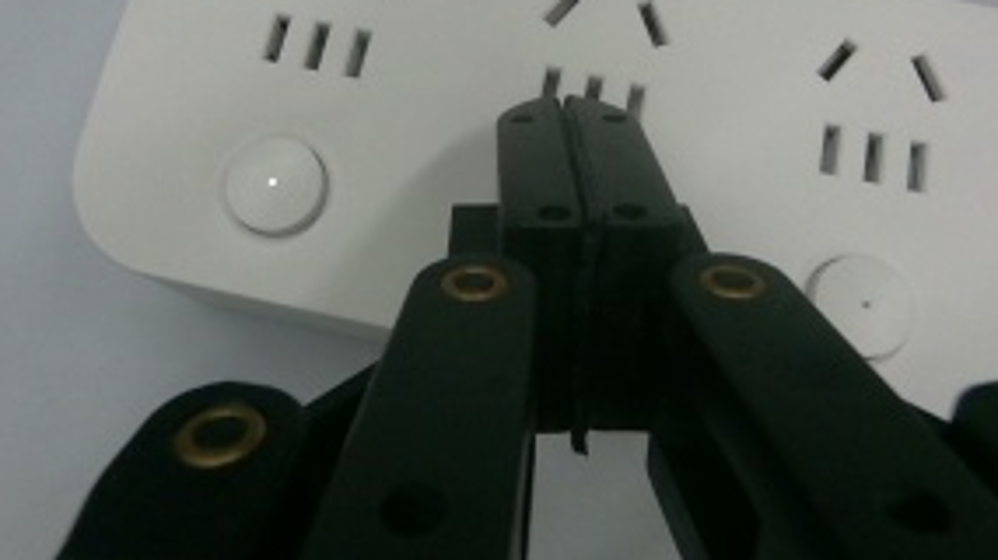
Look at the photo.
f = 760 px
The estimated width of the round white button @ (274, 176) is 0.014 meters.
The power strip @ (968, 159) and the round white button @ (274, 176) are 0.101 meters apart.
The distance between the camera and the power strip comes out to 0.111 meters.
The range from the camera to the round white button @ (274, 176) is 0.110 meters.
